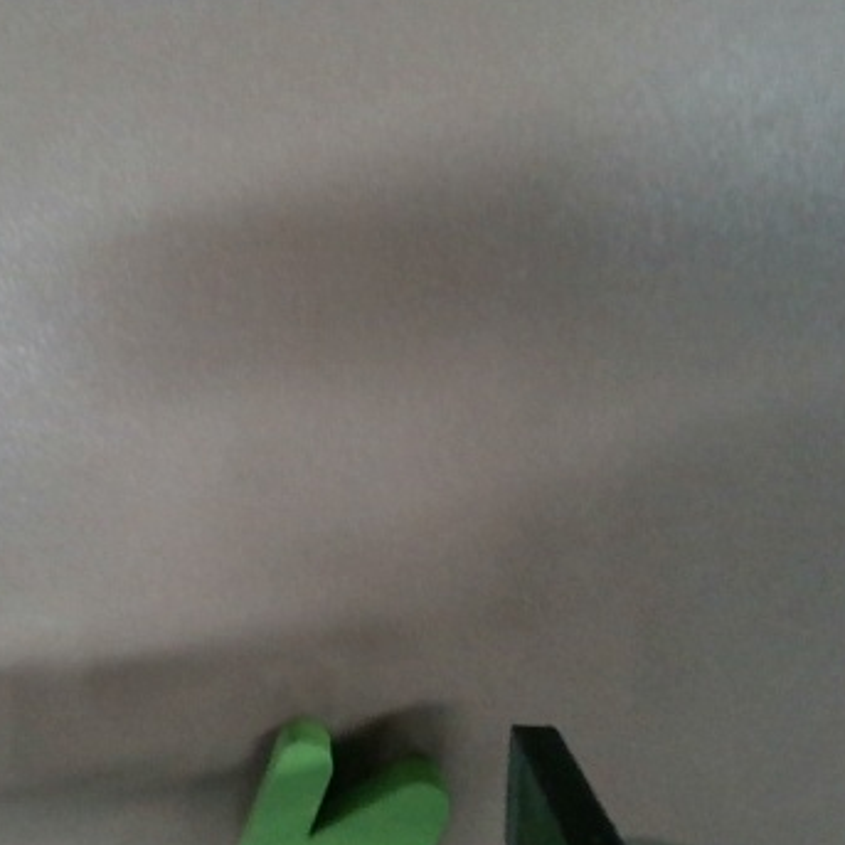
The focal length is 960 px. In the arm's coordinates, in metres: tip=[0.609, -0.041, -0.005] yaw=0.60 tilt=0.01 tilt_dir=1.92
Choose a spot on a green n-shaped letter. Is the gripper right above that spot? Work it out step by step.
Green n-shaped letter: at (375, 831)
Going straight down, the gripper lands at: (229, 768)
Error right in the picture ≈ 0.025 m
Error up in the picture ≈ -0.008 m
Picture right, in the arm's axes = (cos(yaw), sin(yaw)) = (cos(0.60), sin(0.60)) = (0.825, 0.565)
Picture up, in the arm's axes = (-sin(yaw), cos(yaw)) = (-0.565, 0.825)
Move = error right · picture right + error up · picture up = 0.025 · (0.825, 0.565) + (-0.008) · (-0.565, 0.825) = (0.025, 0.008) m
Target = tip + move = (0.609, -0.041) + (0.025, 0.008) = (0.634, -0.033) m
Length of the move = √(0.025² + 0.008²) = 0.026 m
Lined up (within 0.02 m)? 0.026 ≥ 0.02, so no
